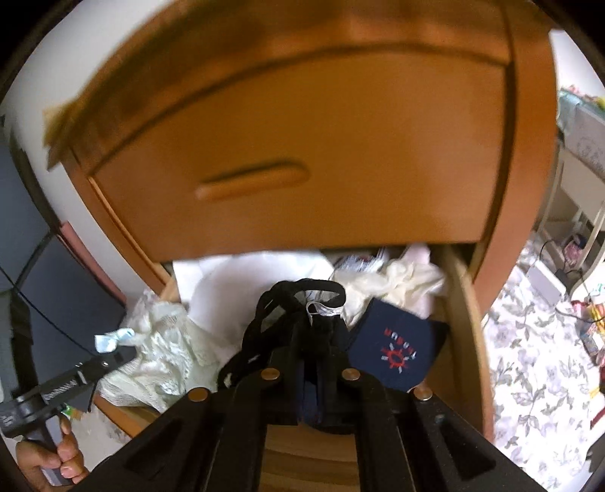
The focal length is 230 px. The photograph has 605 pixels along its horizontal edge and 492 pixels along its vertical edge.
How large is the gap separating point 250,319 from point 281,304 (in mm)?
87

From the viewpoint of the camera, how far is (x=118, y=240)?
229 mm

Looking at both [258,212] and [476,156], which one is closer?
[476,156]

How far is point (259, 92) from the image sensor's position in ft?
0.356

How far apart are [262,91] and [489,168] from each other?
0.158m

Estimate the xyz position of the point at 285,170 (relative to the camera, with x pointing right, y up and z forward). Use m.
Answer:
(-0.015, 0.067, 0.151)

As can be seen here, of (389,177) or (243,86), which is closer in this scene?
(243,86)

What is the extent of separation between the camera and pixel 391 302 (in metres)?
0.218

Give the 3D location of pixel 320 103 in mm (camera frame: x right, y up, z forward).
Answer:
(8, 95, 111)

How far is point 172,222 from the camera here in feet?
0.671

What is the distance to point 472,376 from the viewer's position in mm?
138

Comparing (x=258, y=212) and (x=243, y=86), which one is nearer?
(x=243, y=86)

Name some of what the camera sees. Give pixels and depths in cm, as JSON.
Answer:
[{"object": "navy garment", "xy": [393, 352], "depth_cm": 18.1}]

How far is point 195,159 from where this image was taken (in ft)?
0.491

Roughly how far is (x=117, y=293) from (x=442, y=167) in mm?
1865

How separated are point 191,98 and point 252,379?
6.56 inches

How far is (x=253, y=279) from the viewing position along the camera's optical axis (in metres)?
0.218

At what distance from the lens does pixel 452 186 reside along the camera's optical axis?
133 millimetres
